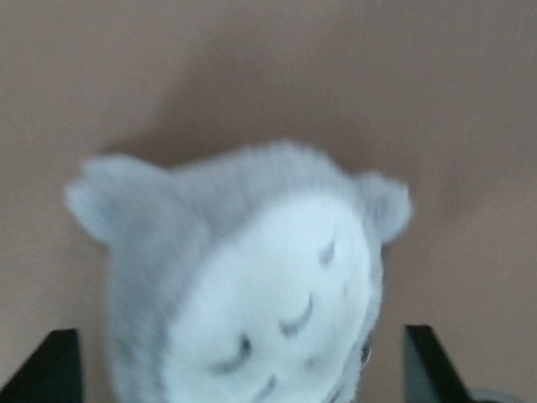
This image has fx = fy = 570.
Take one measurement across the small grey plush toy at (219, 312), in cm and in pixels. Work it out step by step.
Actual span ≈ 7.8 cm
Opposite edges: (107, 321), (380, 300)
Apparent span = √((380 − 107)² + (321 − 300)²) = 274 px
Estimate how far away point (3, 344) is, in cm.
21.1
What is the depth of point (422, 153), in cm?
19.7
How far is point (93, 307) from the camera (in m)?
0.21
